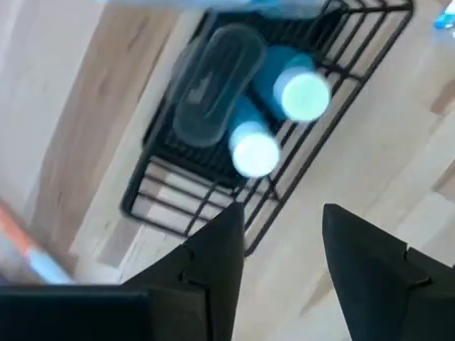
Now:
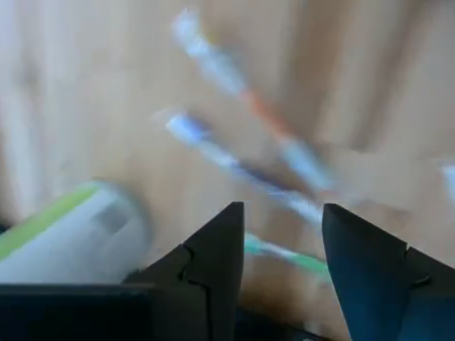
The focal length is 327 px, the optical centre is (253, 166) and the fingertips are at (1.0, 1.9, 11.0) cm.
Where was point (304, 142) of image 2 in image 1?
[48, 254]
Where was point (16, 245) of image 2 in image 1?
out of view
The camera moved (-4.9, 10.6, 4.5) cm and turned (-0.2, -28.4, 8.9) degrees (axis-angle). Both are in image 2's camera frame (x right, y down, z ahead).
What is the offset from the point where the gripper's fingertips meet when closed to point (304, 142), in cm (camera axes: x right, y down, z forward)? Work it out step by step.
In image 1: (48, 254)
Lens distortion: small
With the camera's turn undone = (48, 254) rotated by (0.2, 28.4, -8.9) degrees = (244, 255)
Parallax in y = 255 - 142 = 113 px
Pixels from centre = 255 - 166 = 89 px
Depth = (focal length * move down - pixels from centre * move ahead) / parallax = (327 * 10.6 - 89 * 4.5) / 113 = (3466.2 - 400.5) / 113 = 3065.7 / 113 = 27.1 cm
Right of the camera = (x - centre x) * depth / focal length = (304 - 253) * 27.1 / 327 = 4.2 cm
Down from the camera = (y - centre y) * depth / focal length = (142 - 166) * 27.1 / 327 = -2.0 cm
From the fingertips = (right, down, depth) - fingertips = (4.2, -2.0, 27.1) - (1.0, 1.9, 11.0) = (3.2, -3.9, 16.1) cm
Between the fingers? no
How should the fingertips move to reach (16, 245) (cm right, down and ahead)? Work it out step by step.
In image 1: out of view, so can't triangulate
Depth ≈ 25.6 cm
Right of the camera ≈ -18.8 cm
Down from the camera ≈ 6.3 cm
From the fingertips = (right, down, depth) - fingertips = (-18.8, 6.3, 25.6) - (1.0, 1.9, 11.0) = (-19.8, 4.4, 14.6) cm
Between the fingers? no
